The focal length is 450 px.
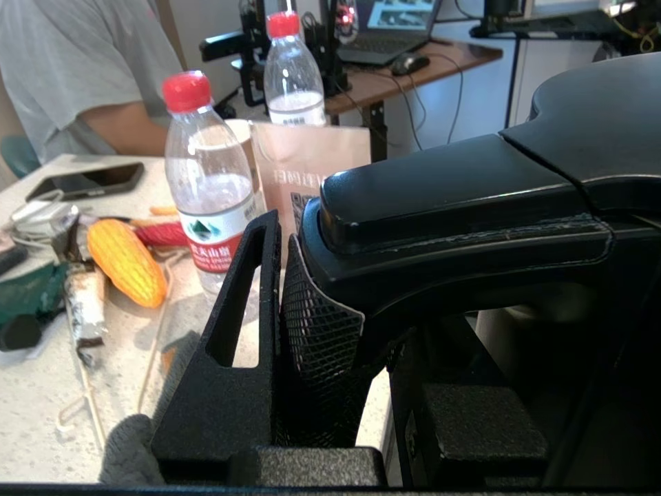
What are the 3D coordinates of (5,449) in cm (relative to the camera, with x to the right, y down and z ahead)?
(-24.4, 15.1, 30.8)

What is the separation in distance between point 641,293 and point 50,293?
472mm

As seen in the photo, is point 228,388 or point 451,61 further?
point 451,61

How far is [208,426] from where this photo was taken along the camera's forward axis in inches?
2.72

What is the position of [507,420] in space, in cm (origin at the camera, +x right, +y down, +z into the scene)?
(2.9, 2.8, 7.5)

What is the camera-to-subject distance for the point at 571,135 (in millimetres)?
88

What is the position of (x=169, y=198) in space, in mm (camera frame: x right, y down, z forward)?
(-224, -68, 599)

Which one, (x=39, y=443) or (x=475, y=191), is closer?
(x=475, y=191)

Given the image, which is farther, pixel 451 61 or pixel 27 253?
pixel 451 61

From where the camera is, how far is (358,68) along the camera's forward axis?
3.840ft

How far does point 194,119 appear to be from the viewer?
0.305m

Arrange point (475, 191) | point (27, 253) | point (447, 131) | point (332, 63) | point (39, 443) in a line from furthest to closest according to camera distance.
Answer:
1. point (447, 131)
2. point (332, 63)
3. point (27, 253)
4. point (39, 443)
5. point (475, 191)

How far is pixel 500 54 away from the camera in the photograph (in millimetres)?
1169

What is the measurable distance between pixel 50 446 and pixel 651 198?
0.380 m

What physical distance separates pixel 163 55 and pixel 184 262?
54.7 centimetres

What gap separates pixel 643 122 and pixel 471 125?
70.15 inches

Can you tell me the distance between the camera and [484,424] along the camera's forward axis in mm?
74

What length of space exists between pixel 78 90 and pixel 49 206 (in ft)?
0.886

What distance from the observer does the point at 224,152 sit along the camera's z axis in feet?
1.053

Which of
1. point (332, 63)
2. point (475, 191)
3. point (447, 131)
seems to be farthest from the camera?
point (447, 131)

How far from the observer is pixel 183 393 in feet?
0.247

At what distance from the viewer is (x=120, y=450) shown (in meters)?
0.262

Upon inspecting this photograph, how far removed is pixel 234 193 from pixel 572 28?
1.216 m
